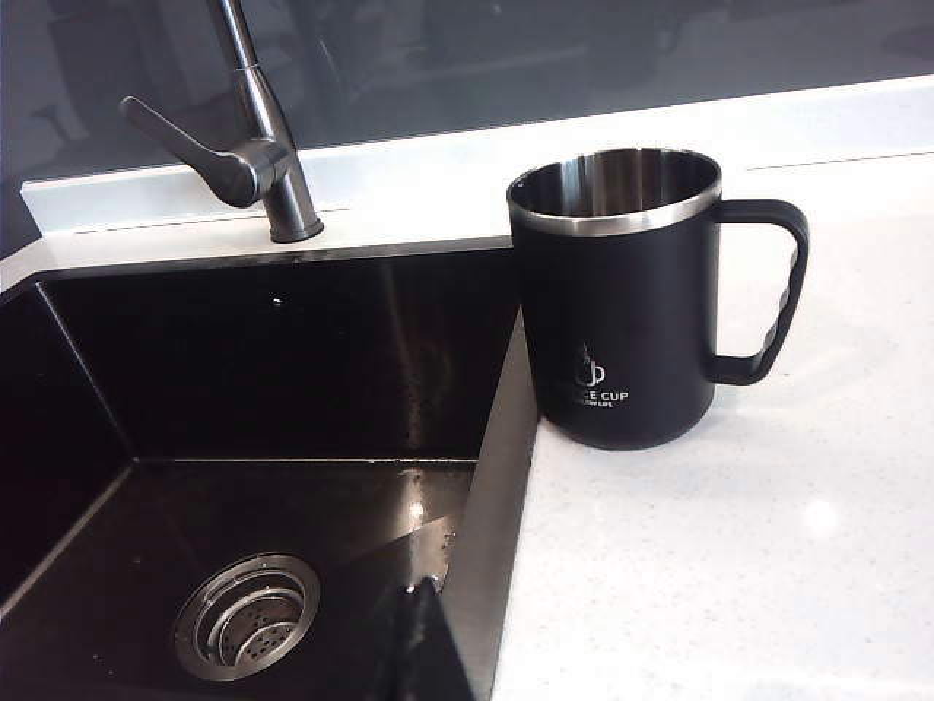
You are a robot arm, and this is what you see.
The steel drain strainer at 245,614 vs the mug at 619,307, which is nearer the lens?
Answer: mug
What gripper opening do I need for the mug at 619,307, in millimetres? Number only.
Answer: 111
